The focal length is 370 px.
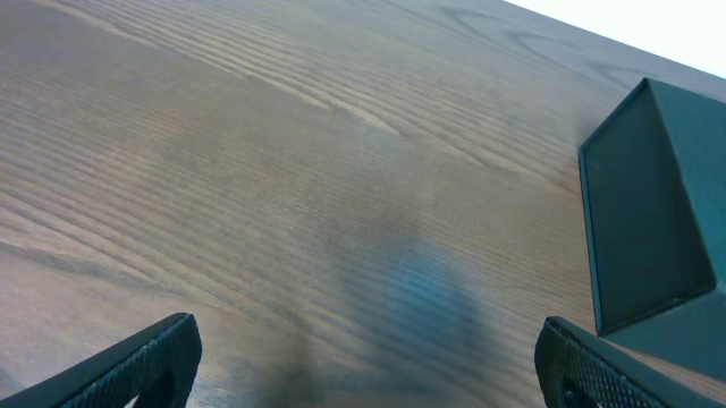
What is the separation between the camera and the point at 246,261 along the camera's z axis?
0.215 m

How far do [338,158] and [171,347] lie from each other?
0.681ft

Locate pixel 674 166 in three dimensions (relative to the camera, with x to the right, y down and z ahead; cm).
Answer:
(18.6, -2.3, 22.0)

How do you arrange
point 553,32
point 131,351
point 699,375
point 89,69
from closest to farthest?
1. point 131,351
2. point 699,375
3. point 89,69
4. point 553,32

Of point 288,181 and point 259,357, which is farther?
point 288,181

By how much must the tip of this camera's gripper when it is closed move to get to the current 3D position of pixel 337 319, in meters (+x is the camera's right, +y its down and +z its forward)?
(-0.015, 0.030, 0.111)

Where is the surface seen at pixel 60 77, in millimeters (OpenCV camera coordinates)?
(-226, -94, 270)

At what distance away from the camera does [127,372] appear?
0.225ft

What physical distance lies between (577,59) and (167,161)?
47.4 cm

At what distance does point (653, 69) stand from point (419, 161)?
41.4cm

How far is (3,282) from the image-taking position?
0.603 feet

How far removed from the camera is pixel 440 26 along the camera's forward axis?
0.434 metres

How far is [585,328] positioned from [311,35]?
0.344m

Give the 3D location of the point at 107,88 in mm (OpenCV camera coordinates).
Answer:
(-194, -87, 273)

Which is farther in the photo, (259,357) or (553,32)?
(553,32)

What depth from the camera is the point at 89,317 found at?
0.182 m

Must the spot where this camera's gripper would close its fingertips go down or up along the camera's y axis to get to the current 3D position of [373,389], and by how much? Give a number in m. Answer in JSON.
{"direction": "down", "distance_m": 0.061}

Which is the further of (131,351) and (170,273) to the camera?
(170,273)

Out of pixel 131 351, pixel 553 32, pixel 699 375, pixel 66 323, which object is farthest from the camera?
pixel 553 32

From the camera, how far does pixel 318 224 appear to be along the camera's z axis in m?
0.240

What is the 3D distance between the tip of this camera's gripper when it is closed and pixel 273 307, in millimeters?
121

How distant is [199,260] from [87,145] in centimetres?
11.6

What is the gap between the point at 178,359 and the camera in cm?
8.6

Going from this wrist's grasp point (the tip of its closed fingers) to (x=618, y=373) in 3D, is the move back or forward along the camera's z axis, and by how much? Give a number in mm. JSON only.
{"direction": "back", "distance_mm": 30}

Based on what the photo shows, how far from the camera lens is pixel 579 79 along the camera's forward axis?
0.424 meters

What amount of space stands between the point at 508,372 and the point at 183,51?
346 millimetres

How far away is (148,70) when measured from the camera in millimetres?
292
